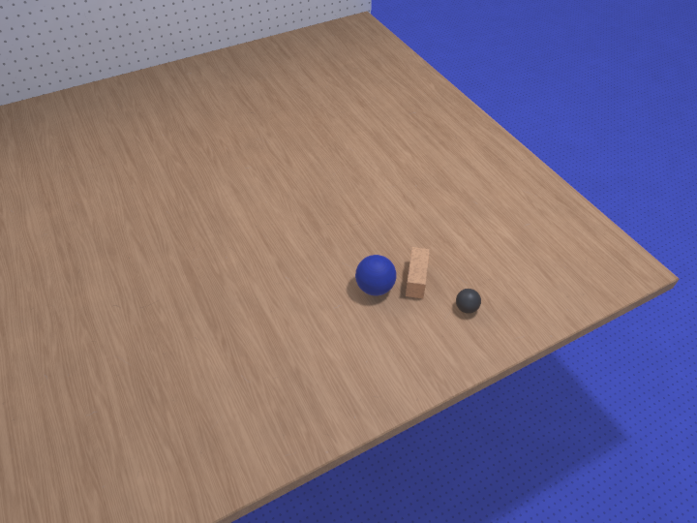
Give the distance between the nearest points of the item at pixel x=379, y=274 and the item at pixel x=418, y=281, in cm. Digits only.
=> 1.8
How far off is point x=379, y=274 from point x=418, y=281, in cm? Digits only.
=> 6.6
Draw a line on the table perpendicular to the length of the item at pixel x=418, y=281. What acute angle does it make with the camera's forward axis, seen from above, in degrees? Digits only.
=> 80
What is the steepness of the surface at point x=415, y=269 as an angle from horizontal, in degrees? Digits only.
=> 0
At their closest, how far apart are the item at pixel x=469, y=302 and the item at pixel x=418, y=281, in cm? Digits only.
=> 5.1
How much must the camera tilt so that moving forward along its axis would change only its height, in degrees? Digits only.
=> 40
